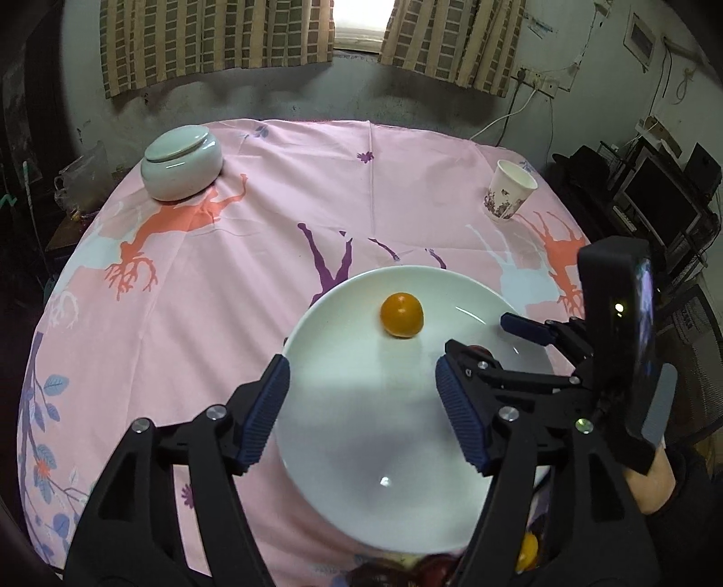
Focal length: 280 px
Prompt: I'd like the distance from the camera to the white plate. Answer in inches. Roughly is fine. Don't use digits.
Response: Seven inches

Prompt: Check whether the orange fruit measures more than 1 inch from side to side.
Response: Yep

